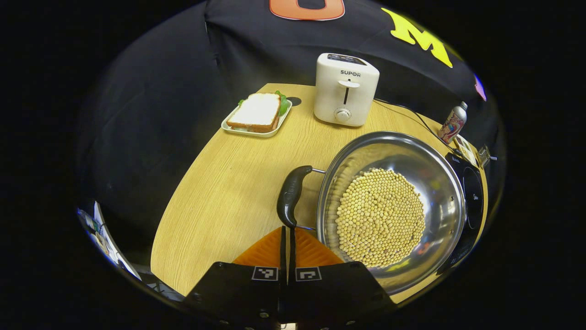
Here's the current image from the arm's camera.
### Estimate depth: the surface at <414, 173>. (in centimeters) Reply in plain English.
The distance between the lens and the surface at <414, 173> is 19.1 cm.

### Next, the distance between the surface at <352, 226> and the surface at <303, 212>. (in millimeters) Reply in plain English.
Straight-line distance, the surface at <352, 226> to the surface at <303, 212>: 72 mm.

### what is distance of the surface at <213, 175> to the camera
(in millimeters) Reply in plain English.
The distance between the lens and the surface at <213, 175> is 222 mm.

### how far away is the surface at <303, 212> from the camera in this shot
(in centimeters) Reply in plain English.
The surface at <303, 212> has a depth from the camera of 19.0 cm.

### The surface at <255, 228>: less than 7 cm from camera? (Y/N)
N

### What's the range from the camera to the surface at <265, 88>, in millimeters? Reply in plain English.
From the lens, the surface at <265, 88> is about 425 mm away.

